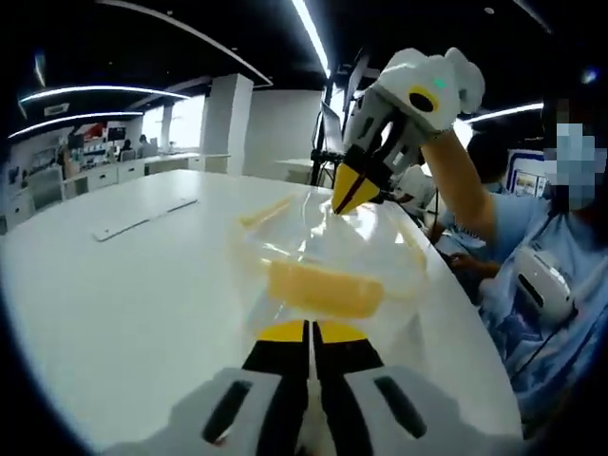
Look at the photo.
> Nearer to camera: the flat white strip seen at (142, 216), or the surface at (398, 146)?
surface at (398, 146)
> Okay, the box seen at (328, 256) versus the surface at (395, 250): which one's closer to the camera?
box seen at (328, 256)
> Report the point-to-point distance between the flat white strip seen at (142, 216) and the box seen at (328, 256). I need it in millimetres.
399
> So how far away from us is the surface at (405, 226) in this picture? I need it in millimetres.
482
